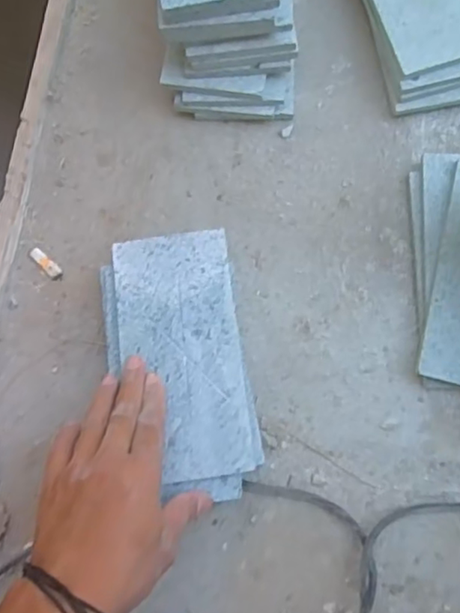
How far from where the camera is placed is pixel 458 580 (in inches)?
19.39

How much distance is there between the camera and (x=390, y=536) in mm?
507

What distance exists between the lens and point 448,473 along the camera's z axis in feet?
1.662

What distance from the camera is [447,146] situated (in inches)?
21.47

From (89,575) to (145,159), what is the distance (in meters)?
0.366

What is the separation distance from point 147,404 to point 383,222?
0.886 ft

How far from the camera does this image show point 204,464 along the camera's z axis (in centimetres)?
47.8

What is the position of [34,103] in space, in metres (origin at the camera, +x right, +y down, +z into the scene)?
(-0.195, -0.204, 0.569)

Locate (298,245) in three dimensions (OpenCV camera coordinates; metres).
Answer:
(0.065, -0.059, 0.547)

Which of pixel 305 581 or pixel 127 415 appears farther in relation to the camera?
pixel 305 581

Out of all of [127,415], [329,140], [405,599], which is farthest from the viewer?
[329,140]

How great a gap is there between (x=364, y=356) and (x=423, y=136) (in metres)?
0.224

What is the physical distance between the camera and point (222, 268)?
1.634 feet

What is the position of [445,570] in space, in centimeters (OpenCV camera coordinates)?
(17.7, 21.3, 49.6)

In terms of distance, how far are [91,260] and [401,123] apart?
33.3 cm

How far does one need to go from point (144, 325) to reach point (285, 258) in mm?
147

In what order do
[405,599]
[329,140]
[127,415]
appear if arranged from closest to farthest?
1. [127,415]
2. [405,599]
3. [329,140]

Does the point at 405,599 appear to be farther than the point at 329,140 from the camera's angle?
No

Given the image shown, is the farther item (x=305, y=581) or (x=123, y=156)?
(x=123, y=156)

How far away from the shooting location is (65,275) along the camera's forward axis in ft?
1.850

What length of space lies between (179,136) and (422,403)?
0.344m

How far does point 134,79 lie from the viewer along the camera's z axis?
1.898 ft

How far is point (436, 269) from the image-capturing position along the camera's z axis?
0.505 meters
